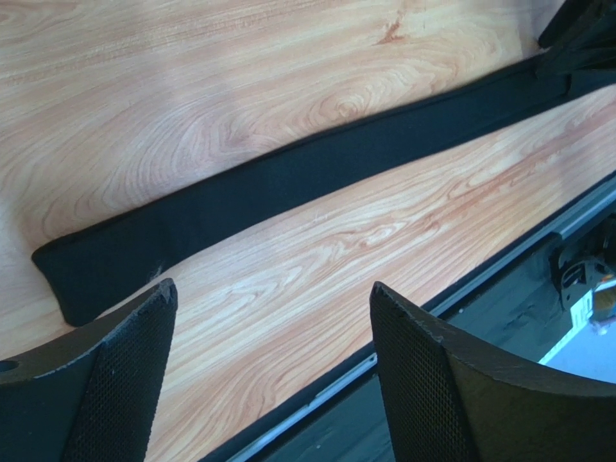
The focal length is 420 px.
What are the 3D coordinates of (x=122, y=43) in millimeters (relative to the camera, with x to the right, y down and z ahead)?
(-90, -91, 195)

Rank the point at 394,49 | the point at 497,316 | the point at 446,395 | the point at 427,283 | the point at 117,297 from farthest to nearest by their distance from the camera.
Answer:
the point at 497,316 > the point at 427,283 > the point at 394,49 > the point at 117,297 > the point at 446,395

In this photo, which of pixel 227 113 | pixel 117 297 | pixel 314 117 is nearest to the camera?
pixel 117 297

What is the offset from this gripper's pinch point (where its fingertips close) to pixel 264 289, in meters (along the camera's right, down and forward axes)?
(-0.015, 0.016, 0.110)

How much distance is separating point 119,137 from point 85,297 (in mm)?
82

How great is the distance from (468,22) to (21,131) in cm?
31.3

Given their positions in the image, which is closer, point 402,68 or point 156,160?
point 156,160

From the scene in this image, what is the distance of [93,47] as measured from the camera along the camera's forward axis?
0.19 m

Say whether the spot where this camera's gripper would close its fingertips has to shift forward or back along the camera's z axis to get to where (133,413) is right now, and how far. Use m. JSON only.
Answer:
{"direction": "back", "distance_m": 0.051}

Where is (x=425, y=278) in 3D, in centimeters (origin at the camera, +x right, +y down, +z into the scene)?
(9.3, 3.8, 34.1)

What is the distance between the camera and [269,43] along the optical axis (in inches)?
9.38

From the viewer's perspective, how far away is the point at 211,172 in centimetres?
22.9

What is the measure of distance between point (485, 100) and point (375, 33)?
0.404 feet

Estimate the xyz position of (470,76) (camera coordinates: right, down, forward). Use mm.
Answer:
(126, -121, 337)

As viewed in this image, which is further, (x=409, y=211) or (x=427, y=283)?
(x=427, y=283)

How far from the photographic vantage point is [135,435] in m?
0.10

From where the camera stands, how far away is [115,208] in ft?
0.67

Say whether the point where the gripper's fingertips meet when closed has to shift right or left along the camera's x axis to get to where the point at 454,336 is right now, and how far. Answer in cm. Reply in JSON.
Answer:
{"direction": "right", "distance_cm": 4.6}

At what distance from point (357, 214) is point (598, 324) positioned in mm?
393

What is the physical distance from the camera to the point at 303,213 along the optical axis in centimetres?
26.8

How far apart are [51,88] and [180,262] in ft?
0.34

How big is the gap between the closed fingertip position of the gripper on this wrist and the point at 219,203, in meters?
0.10

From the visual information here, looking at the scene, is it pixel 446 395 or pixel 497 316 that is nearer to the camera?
pixel 446 395

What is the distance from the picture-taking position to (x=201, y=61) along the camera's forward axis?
21.7cm

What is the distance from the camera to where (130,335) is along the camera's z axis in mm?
96

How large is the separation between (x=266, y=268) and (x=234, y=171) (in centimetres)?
6.3

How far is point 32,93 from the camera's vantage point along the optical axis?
17.7cm
